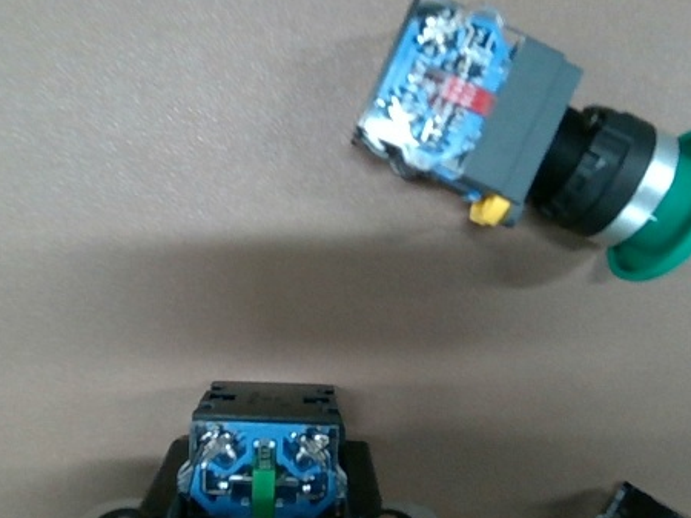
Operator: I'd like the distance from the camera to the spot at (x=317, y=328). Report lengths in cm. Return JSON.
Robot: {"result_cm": 15.9}
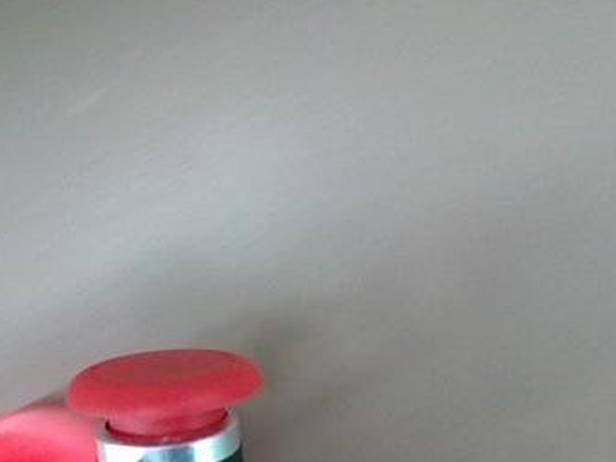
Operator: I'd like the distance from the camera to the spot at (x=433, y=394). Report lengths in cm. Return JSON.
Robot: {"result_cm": 25.4}
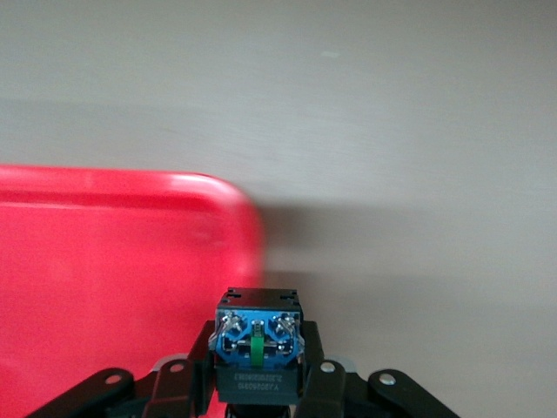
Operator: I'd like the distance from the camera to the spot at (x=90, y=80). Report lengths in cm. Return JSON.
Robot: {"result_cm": 21.4}
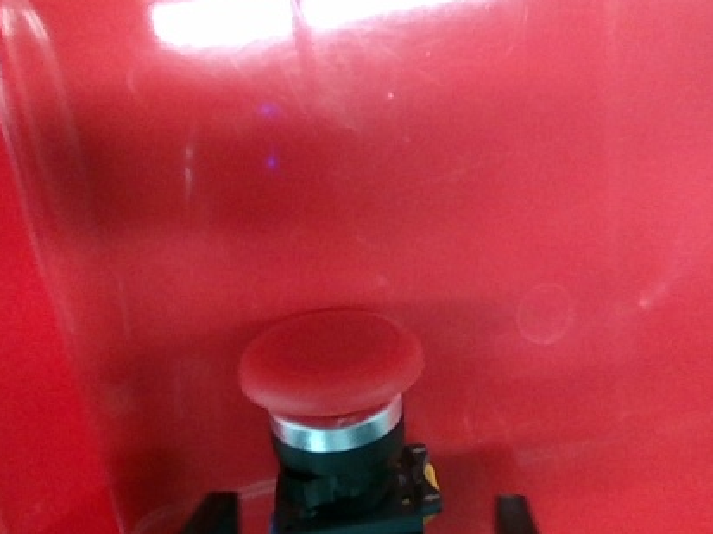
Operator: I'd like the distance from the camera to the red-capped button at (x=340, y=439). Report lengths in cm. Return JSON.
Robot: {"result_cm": 13.3}
